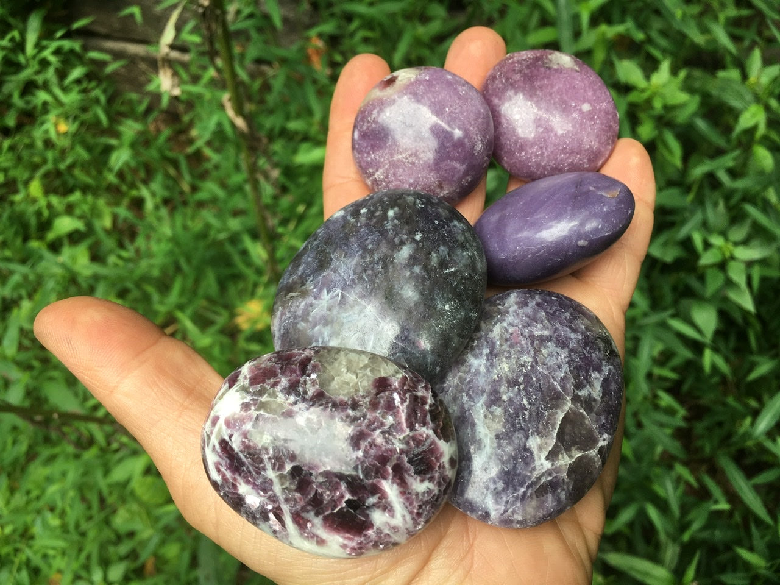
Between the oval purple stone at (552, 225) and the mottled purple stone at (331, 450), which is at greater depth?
the oval purple stone
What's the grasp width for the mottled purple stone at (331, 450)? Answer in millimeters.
about 47 mm
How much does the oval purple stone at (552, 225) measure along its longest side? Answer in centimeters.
about 4.4 cm
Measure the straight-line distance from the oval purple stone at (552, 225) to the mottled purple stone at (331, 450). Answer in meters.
about 0.088 m
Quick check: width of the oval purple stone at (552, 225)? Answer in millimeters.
about 27 mm
